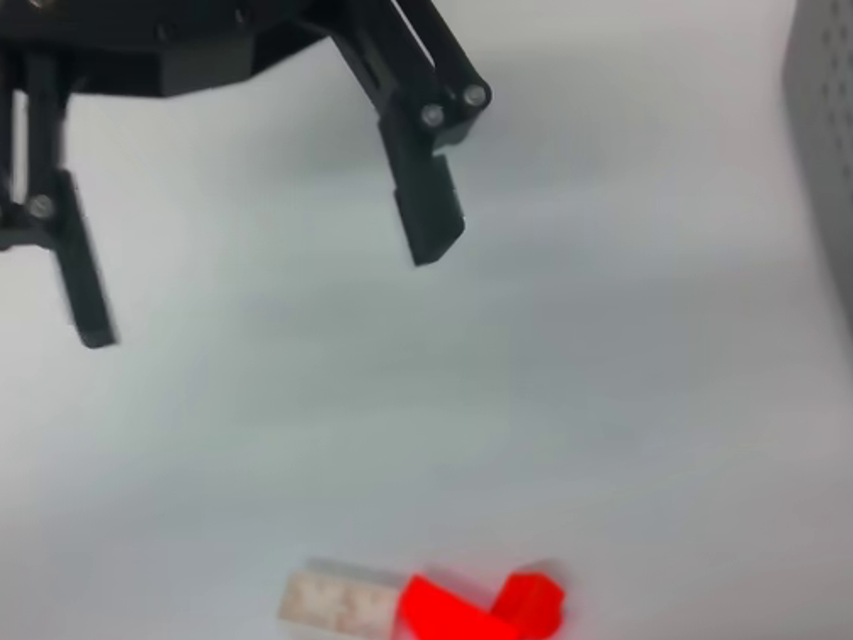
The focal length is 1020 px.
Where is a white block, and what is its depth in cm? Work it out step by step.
Pixel: (337, 610)
Endpoints: (283, 600), (394, 621)
Size in pixels = sqrt((394 - 283)^2 + (621 - 600)^2) = 113 px
Physical size: about 3.0 cm
Depth = focal length * physical size / size in pixels = 1020 * 3.0 / 113 = 27.1 cm
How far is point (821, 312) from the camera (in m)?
0.301
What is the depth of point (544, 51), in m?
0.371
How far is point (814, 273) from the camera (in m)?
0.307
